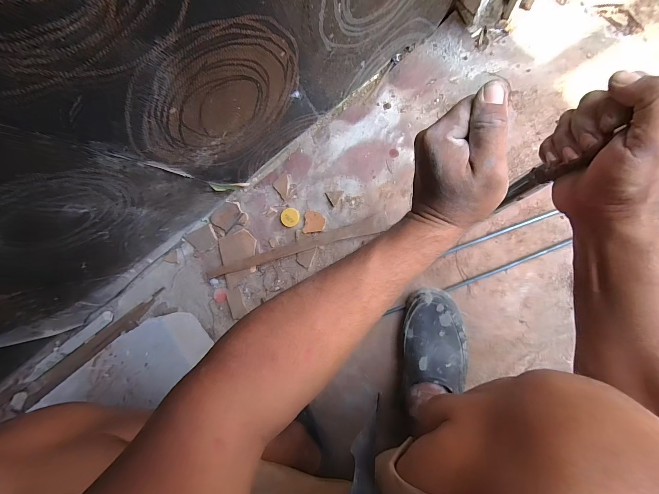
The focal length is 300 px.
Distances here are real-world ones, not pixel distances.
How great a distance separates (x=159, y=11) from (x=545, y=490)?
42.4 cm

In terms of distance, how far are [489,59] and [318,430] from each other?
77.0cm

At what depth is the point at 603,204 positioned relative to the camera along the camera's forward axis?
26.1 cm

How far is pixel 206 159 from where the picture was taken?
497mm

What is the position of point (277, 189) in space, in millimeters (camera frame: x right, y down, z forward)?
(-112, -122, 641)

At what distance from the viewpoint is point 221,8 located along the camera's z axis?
296mm

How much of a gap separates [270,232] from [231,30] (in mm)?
391

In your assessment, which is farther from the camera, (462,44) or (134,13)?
(462,44)

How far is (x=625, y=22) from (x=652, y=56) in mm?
78

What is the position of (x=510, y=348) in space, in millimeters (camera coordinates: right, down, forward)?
(326, 183, 552)

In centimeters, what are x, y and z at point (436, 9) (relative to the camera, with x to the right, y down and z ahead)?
(18.3, -40.5, 50.8)

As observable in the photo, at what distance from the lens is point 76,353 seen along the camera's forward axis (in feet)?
2.51

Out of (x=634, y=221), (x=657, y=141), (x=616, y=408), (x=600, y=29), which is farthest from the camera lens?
(x=600, y=29)

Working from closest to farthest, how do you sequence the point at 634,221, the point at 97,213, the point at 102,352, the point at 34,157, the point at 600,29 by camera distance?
the point at 634,221, the point at 34,157, the point at 97,213, the point at 600,29, the point at 102,352

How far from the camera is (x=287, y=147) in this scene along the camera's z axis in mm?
635

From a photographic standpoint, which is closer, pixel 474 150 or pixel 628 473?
pixel 628 473

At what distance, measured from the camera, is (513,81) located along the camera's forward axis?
1.756 ft

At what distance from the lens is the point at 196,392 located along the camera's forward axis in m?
0.22

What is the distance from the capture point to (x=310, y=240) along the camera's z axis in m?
0.63

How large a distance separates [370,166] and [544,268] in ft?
1.18

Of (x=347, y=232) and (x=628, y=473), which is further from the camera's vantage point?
(x=347, y=232)

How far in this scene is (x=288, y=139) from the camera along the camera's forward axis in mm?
606

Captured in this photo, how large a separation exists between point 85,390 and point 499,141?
871 millimetres
